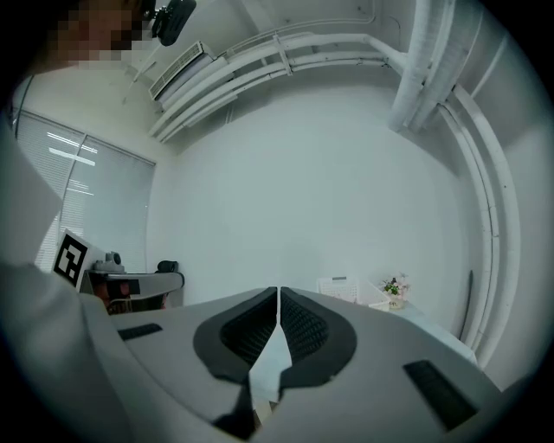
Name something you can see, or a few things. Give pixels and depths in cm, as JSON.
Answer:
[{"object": "basket", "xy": [339, 287], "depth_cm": 64.5}]

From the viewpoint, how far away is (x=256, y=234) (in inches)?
38.63

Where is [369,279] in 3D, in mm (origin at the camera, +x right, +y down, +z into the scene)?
(570, 367, 684)

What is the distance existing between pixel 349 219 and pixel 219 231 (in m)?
1.040

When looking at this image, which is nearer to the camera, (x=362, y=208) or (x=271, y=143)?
(x=362, y=208)

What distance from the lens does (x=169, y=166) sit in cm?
156.6

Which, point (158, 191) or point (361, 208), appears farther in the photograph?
point (158, 191)

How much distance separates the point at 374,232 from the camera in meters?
0.715

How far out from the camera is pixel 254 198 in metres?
1.030

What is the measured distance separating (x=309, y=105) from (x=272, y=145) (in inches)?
21.83

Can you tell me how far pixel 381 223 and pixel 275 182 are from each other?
2.595ft

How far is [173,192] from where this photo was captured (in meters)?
1.503

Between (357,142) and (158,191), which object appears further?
(158,191)

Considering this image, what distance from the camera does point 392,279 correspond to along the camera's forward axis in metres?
0.572

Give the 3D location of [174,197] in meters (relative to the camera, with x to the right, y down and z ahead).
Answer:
(-1.391, -0.308, 1.473)

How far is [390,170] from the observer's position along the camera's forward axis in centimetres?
71.2

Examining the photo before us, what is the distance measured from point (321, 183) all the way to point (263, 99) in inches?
50.71

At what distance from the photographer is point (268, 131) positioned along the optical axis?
3.544 ft
